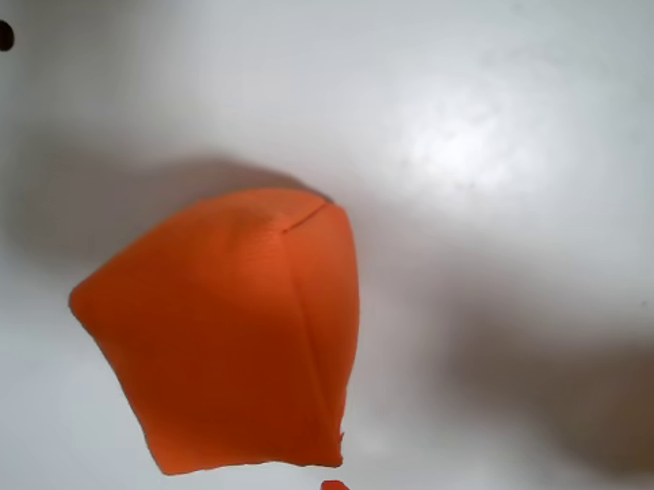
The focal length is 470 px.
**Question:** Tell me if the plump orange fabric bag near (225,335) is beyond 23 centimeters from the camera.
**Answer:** No.

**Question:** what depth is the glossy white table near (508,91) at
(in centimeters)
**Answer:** 14.1 centimeters.

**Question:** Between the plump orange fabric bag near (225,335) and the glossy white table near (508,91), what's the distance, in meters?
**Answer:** 0.106 meters.

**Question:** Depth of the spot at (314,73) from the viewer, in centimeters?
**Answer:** 14.8 centimeters.

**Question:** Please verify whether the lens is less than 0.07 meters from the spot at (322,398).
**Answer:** No.

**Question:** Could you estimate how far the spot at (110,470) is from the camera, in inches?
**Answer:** 8.4 inches.

